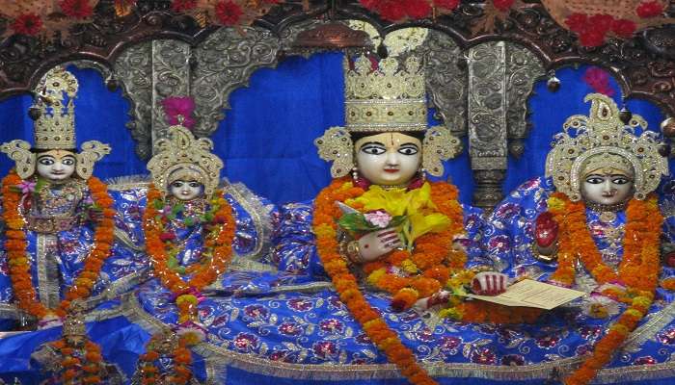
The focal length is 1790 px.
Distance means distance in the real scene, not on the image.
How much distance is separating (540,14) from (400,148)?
3.90 ft

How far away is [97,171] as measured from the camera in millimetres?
10547

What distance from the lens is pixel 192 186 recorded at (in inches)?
389

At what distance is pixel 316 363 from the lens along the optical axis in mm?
8984

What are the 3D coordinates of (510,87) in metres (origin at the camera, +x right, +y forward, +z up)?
(1.02, 10.53, 0.62)

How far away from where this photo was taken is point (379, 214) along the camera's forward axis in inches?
368

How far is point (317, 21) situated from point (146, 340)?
7.40 ft

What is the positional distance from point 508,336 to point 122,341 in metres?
1.96

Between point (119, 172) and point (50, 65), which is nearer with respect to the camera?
point (50, 65)

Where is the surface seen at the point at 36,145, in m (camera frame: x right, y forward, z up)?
(-1.65, 9.82, 0.26)

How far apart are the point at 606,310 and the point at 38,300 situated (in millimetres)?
3022

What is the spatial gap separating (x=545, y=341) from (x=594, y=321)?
279mm

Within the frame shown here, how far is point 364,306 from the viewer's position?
9102 mm

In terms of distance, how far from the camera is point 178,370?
8.85 m

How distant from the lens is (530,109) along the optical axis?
10.6m

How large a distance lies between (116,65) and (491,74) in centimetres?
220

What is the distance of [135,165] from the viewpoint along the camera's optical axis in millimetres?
10562

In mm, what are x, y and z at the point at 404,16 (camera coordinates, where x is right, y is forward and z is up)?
(328, 8750, 861)

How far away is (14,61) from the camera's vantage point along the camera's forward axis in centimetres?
885
